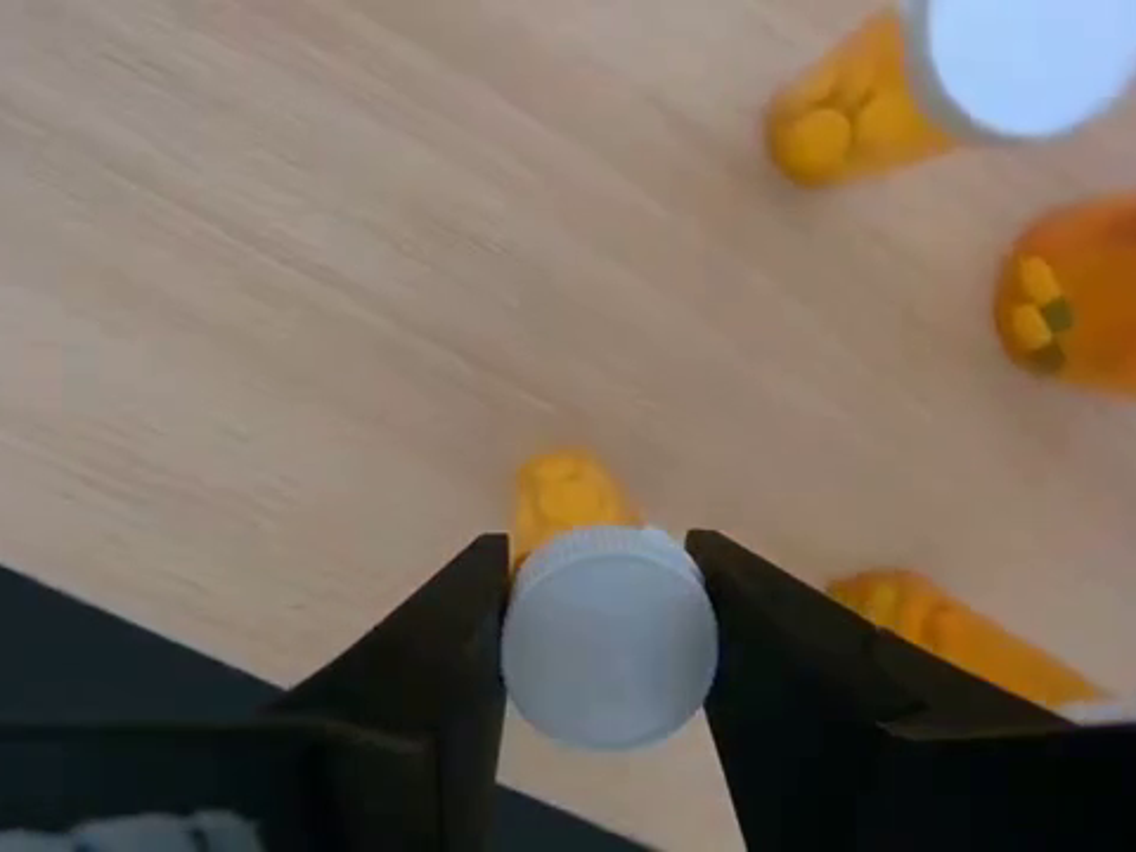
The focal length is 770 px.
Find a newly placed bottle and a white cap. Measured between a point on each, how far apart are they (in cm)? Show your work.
Newly placed bottle: pixel (959, 72), depth ≈ 8.9 cm
White cap: pixel (607, 642), depth ≈ 9.1 cm
Difference in the image plane ≈ 7.9 cm
Depth difference = 9.1 − 8.9 = 0.2 cm
Distance = √(difference in the image plane² + depth difference²) = √(7.9² + 0.2²) = 7.9 cm
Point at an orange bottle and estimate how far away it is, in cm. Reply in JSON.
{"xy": [1134, 304], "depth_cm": 12.2}
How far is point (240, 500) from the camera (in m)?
0.159
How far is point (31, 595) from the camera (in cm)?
17.3
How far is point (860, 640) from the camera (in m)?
0.071
